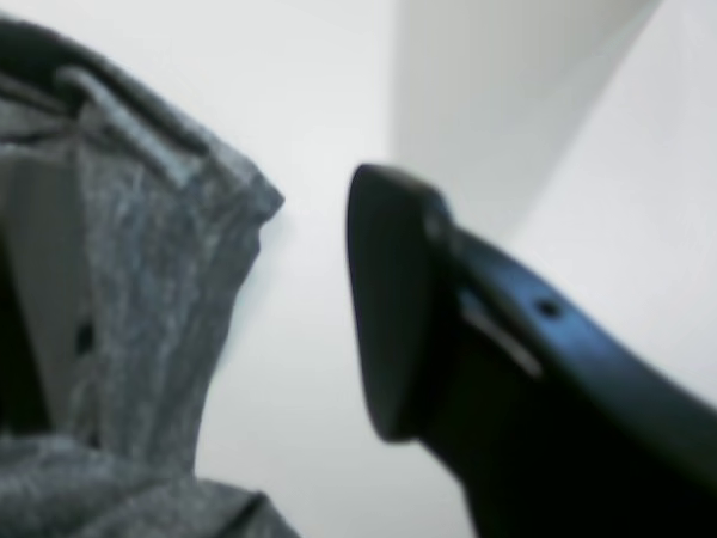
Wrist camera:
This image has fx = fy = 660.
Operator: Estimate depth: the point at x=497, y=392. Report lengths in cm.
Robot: 8.3
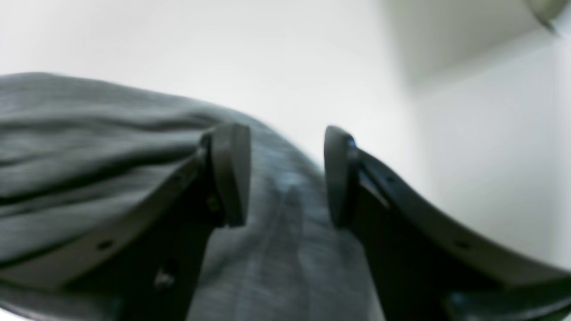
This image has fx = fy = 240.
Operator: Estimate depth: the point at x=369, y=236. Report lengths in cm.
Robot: 8.2
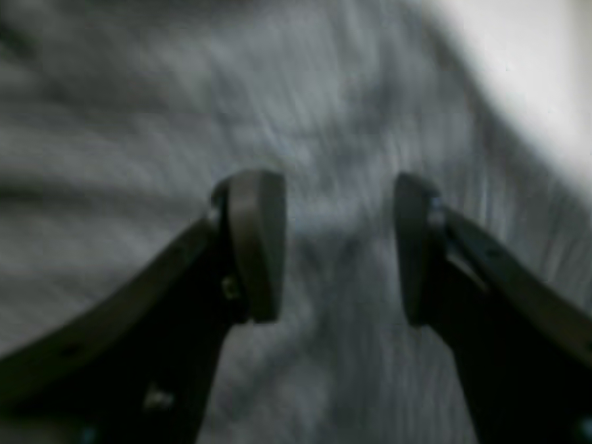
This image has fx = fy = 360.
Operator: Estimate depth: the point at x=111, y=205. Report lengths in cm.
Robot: 13.6
